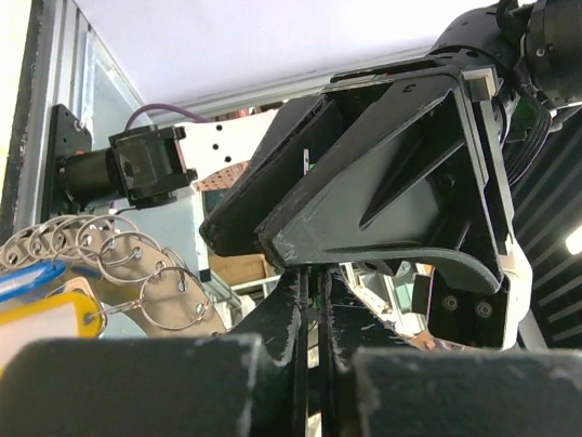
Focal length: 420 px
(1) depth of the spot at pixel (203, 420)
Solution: approx. 0.031m
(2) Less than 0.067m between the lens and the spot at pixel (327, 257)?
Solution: no
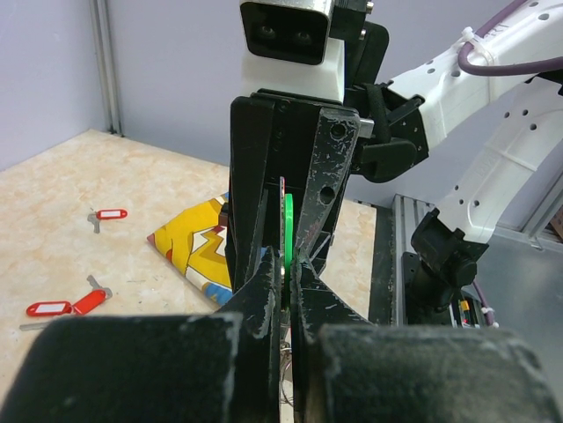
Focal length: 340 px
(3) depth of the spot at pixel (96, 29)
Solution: approx. 0.747m
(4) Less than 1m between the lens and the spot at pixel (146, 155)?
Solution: yes
